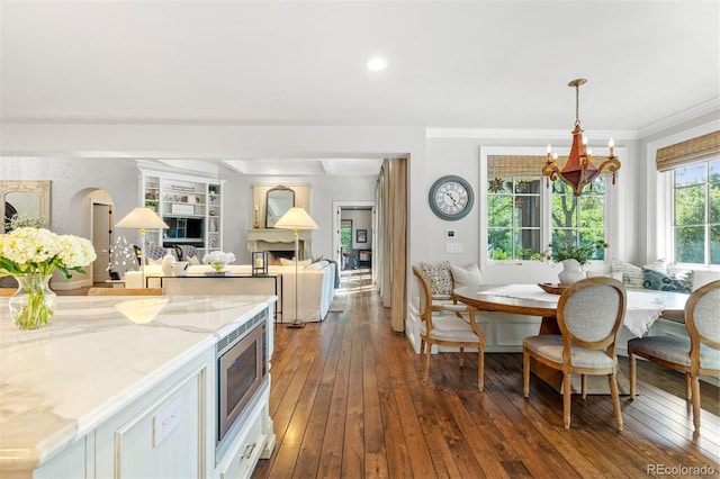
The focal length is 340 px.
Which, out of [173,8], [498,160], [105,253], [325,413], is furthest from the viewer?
[105,253]

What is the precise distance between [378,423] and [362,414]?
16 centimetres

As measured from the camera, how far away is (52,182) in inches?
288

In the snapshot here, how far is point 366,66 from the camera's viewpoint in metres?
2.71

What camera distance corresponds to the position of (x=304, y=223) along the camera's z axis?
15.4 feet

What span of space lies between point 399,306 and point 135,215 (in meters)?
3.75

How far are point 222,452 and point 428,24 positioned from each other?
256cm

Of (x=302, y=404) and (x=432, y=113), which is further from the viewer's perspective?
(x=432, y=113)

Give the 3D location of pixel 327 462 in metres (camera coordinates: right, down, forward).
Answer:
(-0.18, 1.23, 1.89)

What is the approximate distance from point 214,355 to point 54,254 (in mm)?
675

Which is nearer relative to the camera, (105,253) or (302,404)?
(302,404)

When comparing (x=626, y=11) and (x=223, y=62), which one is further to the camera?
(x=223, y=62)

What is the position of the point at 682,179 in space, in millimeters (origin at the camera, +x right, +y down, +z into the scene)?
(3685, -688, 3938)

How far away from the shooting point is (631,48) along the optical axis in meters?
2.46

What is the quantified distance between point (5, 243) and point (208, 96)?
253cm

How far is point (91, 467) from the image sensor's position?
74 centimetres

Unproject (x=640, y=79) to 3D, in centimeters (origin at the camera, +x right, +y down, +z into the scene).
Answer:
(239, -137, 294)

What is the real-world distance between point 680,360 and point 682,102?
2714 millimetres

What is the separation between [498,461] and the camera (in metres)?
1.89

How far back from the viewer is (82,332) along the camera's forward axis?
4.12 feet

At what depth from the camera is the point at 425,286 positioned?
2.92 metres

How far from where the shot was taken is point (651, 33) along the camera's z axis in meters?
2.28

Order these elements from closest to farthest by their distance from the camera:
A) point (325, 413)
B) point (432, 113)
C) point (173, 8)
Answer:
1. point (173, 8)
2. point (325, 413)
3. point (432, 113)
